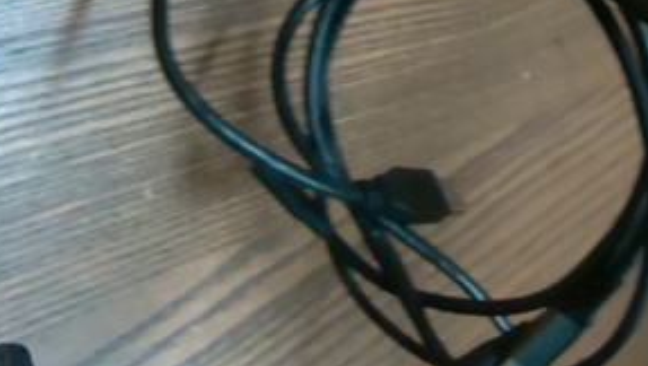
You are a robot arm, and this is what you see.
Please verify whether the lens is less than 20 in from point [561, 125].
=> Yes.
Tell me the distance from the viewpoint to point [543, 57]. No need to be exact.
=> Around 14 in.
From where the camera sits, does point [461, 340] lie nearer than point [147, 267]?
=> No.
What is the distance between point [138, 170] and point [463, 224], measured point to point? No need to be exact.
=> Around 6 in.
